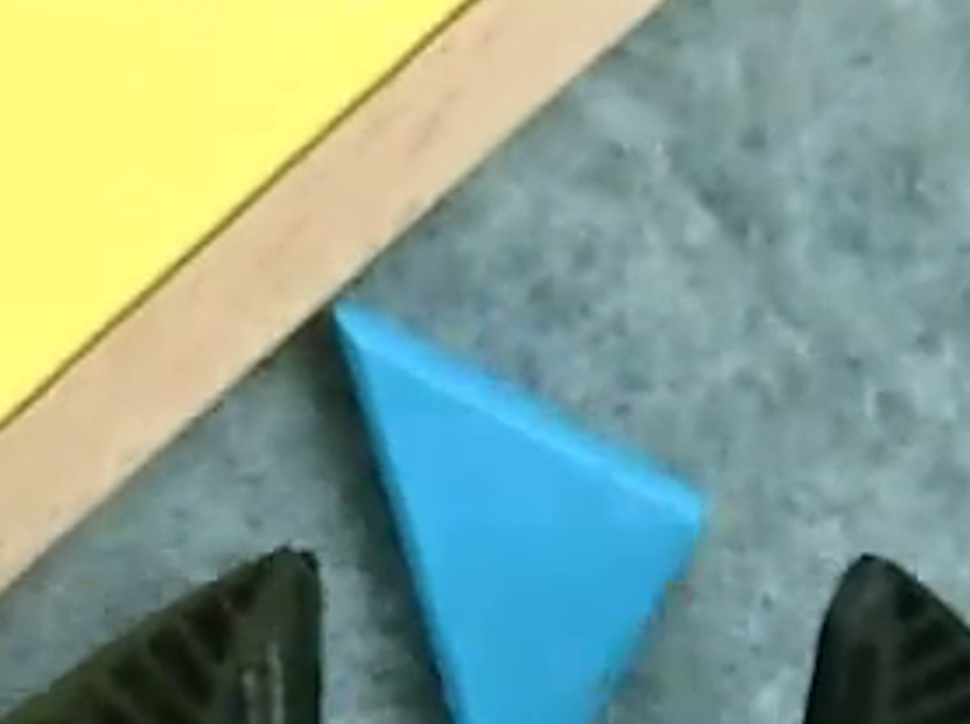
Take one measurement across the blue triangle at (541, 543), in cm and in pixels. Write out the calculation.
Real size: about 2.3 cm
Edges: (419, 580), (698, 497)
Apparent size = sqrt((698 - 419)^2 + (580 - 497)^2) = 291 px
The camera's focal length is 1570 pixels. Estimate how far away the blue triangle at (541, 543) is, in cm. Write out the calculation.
Distance = focal length * real size / apparent size = 1570 * 2.3 / 291 = 12.4 cm
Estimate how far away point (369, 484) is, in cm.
13.2
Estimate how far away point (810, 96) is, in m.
0.13
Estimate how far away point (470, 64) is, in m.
0.12
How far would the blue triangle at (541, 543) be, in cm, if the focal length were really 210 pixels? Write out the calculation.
Distance = focal length * real size / apparent size = 210 * 2.3 / 291 = 1.7 cm
